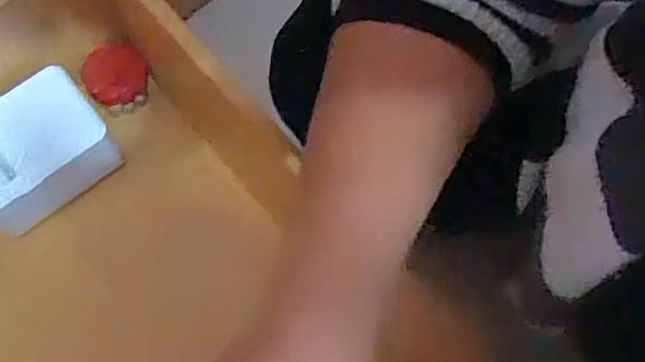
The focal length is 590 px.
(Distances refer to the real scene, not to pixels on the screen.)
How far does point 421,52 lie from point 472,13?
0.101ft

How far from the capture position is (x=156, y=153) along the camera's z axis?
0.670 metres

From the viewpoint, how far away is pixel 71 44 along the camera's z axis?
60.0cm

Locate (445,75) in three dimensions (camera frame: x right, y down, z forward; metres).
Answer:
(0.054, -0.048, 0.280)

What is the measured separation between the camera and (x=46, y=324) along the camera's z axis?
0.645 metres

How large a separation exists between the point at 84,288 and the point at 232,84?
0.343 meters

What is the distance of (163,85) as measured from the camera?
0.664m

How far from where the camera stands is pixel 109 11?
0.613m

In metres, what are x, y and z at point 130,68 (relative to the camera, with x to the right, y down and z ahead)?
(-0.218, -0.128, 0.640)

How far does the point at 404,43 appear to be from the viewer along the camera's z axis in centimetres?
27.9

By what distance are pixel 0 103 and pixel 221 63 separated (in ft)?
0.808

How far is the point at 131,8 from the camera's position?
0.629 m

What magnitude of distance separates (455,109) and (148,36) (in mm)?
465

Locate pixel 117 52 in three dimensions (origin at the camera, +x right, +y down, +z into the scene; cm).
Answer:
(-23.0, -14.5, 63.2)

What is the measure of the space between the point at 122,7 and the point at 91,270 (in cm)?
31.0

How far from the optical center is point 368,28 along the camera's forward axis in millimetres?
287

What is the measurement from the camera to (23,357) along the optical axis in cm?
62.8
